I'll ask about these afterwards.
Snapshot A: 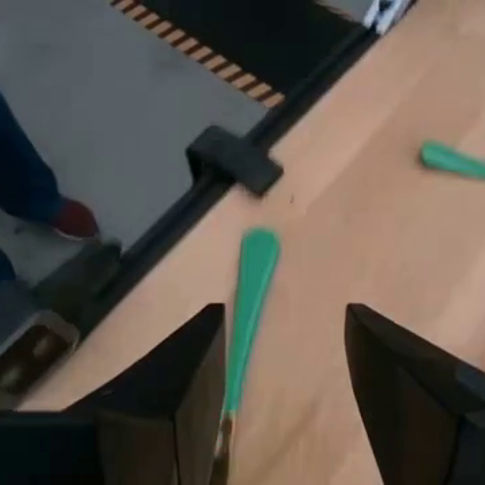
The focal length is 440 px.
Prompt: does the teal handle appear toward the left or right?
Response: right

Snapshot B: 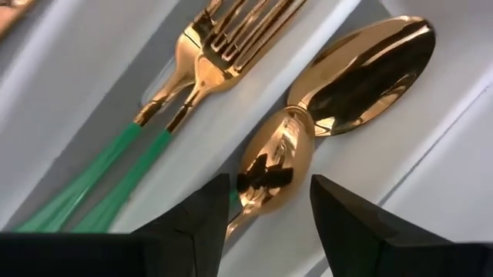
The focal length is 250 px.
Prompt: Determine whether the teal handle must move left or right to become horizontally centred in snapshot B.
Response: right

